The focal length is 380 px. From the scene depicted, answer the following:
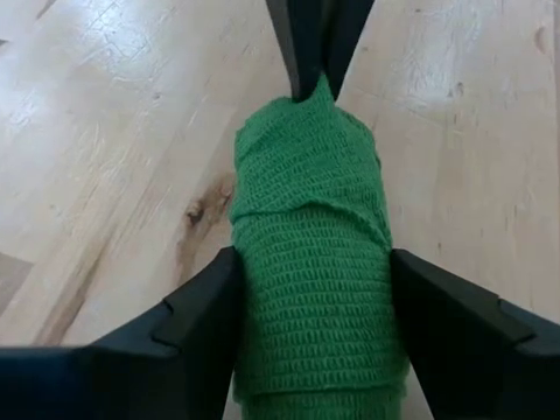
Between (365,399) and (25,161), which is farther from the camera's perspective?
(25,161)

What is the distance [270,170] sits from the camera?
11.0cm

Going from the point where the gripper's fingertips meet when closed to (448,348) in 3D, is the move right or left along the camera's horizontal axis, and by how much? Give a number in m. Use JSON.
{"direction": "right", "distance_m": 0.024}

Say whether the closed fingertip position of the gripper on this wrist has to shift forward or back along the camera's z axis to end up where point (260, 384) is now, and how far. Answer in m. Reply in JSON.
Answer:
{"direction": "back", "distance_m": 0.021}

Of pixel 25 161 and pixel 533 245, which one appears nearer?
pixel 533 245

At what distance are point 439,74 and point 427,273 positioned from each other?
0.121m

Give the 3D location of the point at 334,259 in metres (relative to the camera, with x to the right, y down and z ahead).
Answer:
(0.014, 0.012, 0.095)

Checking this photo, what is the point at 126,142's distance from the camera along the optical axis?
6.31 inches

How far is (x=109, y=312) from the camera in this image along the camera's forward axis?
125 millimetres

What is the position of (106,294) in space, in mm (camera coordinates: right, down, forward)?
(-59, 29, 128)

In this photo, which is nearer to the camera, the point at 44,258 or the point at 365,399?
the point at 365,399

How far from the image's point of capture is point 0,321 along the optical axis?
124 mm

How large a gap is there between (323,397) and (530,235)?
9.8cm

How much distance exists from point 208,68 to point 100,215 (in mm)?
87

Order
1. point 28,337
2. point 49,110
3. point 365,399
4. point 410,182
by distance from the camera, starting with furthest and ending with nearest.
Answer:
point 49,110
point 410,182
point 28,337
point 365,399

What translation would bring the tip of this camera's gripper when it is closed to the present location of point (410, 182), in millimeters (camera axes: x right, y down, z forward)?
(40, -28, 36)

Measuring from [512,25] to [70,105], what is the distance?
217mm

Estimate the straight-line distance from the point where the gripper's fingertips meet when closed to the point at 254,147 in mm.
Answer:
42

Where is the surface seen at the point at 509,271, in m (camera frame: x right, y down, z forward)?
(0.077, 0.021, 0.127)

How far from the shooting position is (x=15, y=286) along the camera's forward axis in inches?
5.10

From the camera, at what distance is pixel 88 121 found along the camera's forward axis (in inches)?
6.58

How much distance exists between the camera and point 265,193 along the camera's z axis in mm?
107

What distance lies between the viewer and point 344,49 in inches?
4.51

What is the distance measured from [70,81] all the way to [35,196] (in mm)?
65

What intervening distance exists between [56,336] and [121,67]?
0.128 metres

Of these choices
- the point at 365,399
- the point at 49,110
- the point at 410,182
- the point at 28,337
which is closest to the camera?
the point at 365,399

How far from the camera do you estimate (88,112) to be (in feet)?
0.558
